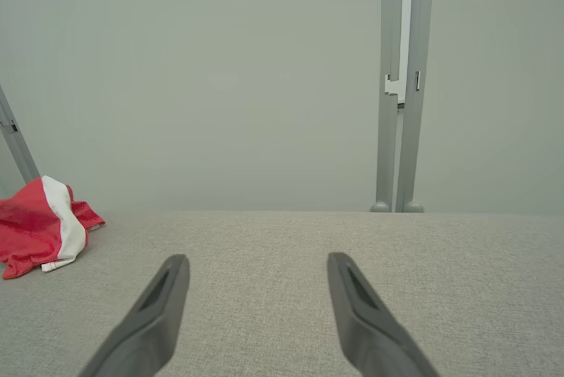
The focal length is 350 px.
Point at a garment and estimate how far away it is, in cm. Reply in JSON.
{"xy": [27, 227], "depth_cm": 48.5}
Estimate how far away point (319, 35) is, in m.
0.654
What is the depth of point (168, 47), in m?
0.748
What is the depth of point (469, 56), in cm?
59.9
